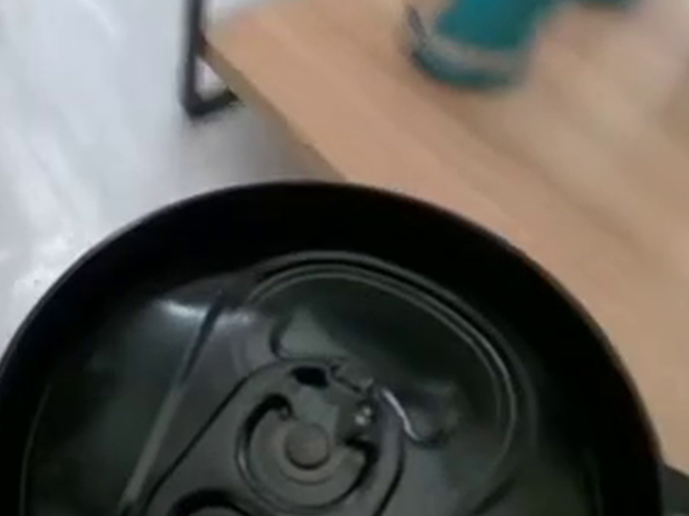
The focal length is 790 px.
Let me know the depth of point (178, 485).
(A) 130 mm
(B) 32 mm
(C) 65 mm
C
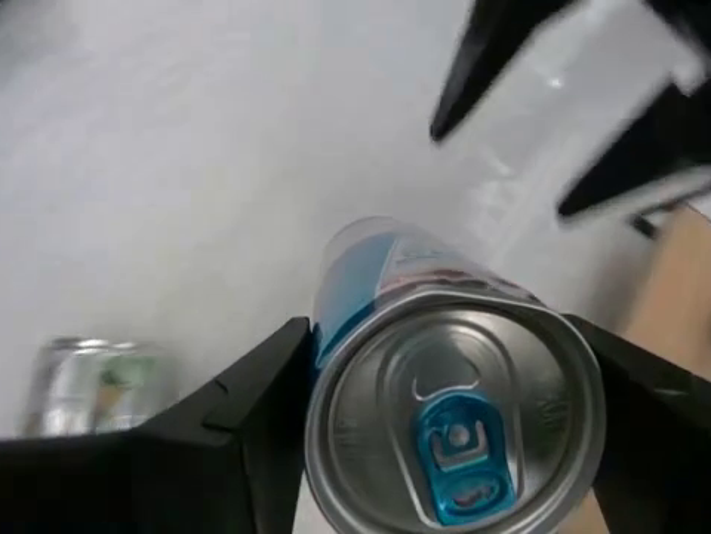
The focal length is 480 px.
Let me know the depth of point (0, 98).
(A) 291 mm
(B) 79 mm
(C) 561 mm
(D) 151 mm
A
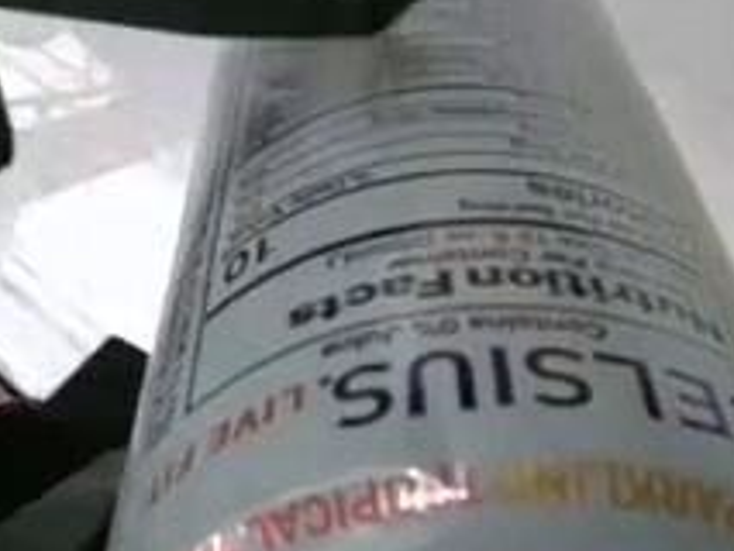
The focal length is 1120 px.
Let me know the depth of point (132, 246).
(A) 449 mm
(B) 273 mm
A
